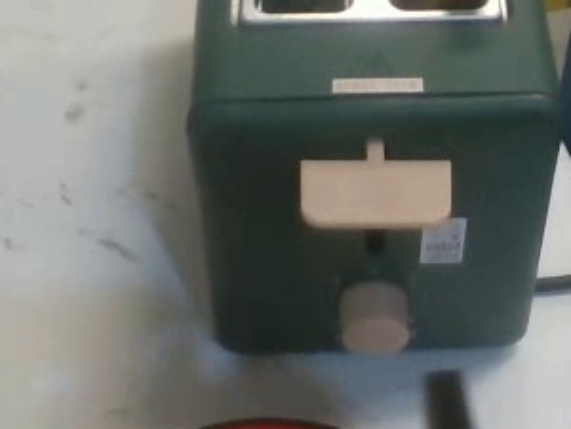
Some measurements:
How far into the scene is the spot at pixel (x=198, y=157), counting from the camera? 39.2 centimetres
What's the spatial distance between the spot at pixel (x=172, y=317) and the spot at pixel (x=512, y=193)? 17.8 centimetres
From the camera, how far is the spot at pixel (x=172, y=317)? 51.4 centimetres
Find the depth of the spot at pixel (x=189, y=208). 55.3 centimetres
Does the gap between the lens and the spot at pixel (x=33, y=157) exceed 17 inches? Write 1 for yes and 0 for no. 1
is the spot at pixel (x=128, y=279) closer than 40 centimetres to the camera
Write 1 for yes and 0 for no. 0
